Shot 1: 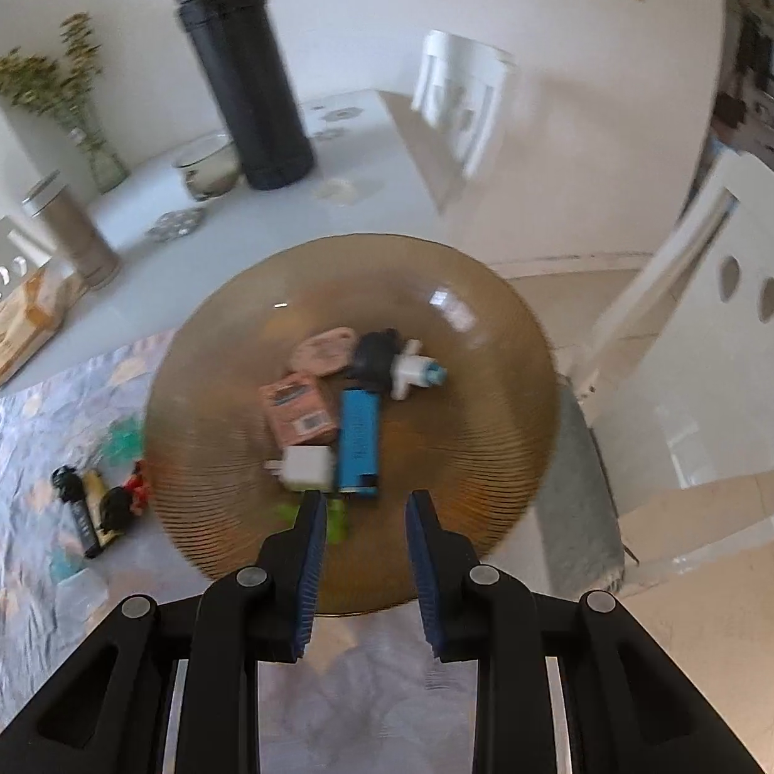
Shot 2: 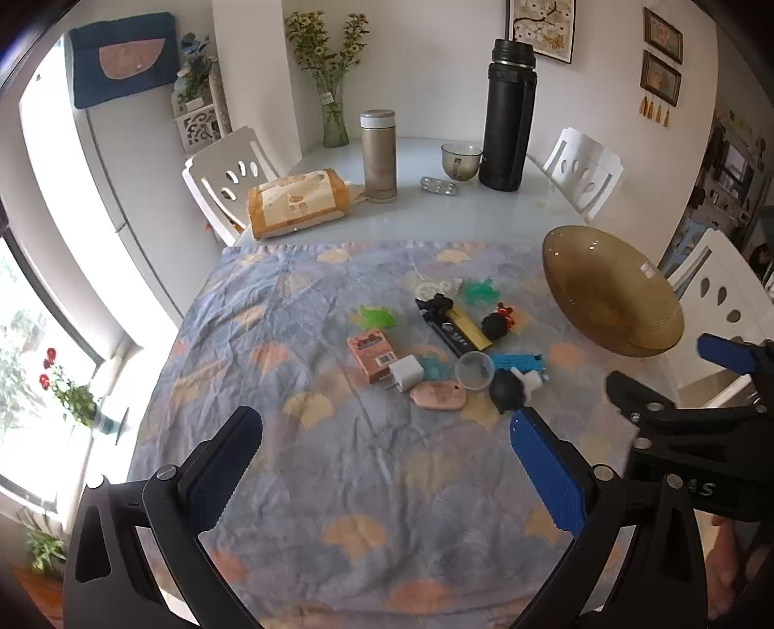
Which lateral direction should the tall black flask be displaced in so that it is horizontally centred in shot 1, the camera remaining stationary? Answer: Right.
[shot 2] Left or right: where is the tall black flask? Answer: Right.
